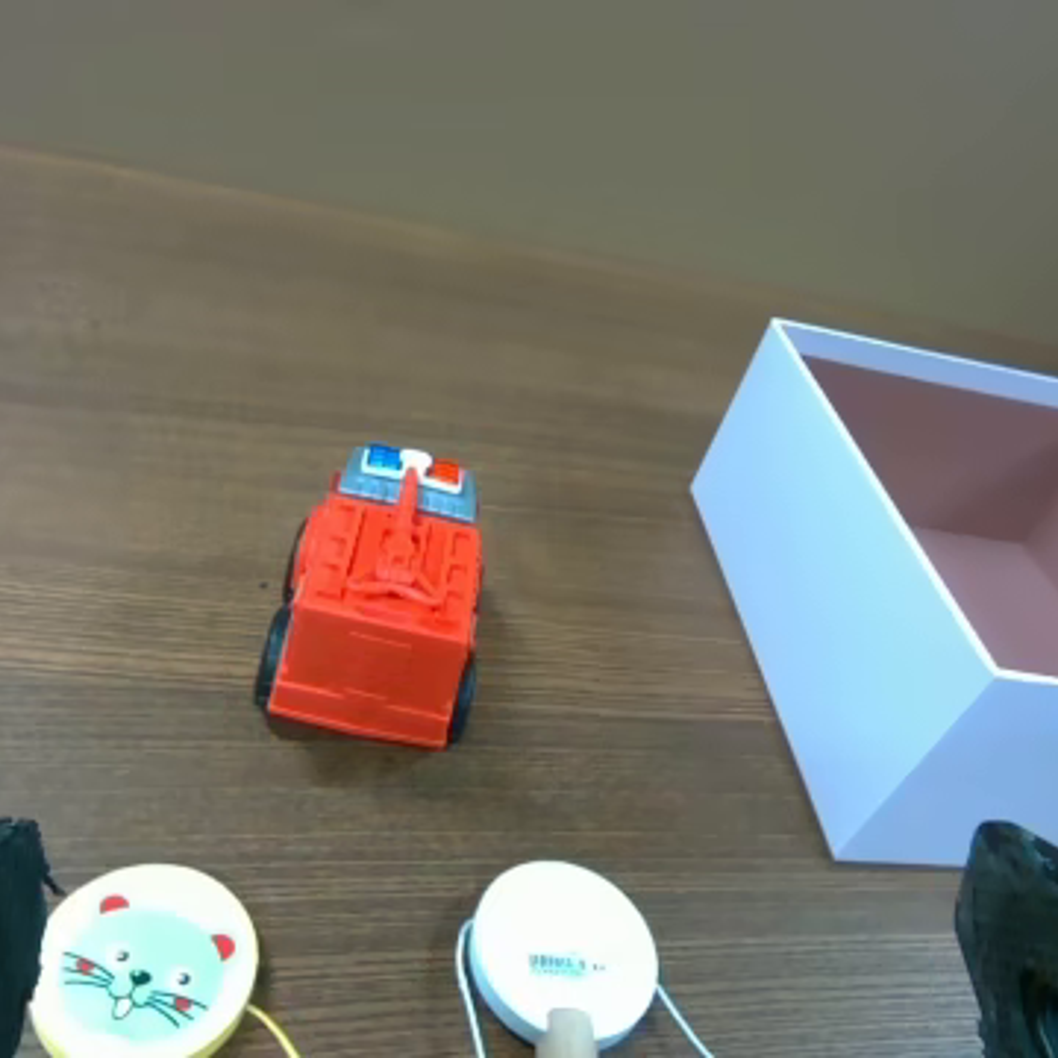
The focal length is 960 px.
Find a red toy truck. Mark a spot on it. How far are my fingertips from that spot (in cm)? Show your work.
Where the fingertips would meet: pixel (497, 868), depth ≈ 9.5 cm
Red toy truck: pixel (380, 601), depth ≈ 24.5 cm
Ahead = object depth − fingertip depth = 24.5 − 9.5 = 15.0 cm
Right of the fingertips ≈ -3.2 cm
Down from the fingertips ≈ -1.6 cm
Straight-line distance = √(ahead² + right² + down²) = √(15.0² + (-3.2)² + (-1.6)²) = 15.4 cm
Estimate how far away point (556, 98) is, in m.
0.574
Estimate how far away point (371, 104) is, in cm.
56.1
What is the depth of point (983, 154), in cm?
63.4
